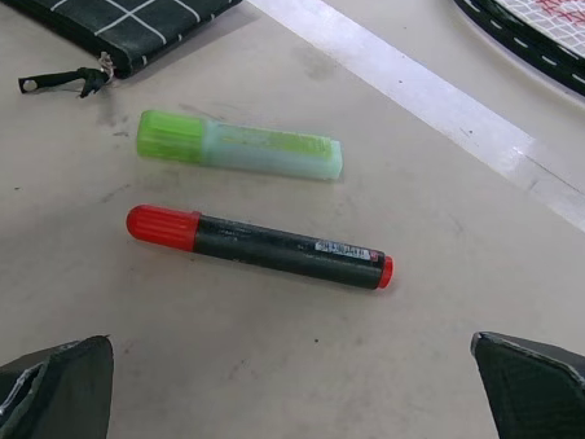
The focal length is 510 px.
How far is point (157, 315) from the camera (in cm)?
19.4
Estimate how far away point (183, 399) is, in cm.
17.8
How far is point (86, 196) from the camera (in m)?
0.219
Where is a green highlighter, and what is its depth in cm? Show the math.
Pixel: (167, 135)
Opposite edges: (139, 131), (340, 160)
Span in the image = √((340 − 139)² + (160 − 131)²) = 203 px
Actual span ≈ 9.7 cm
Depth = focal length × actual span / span in the image = 510 × 9.7 / 203 = 24.4 cm
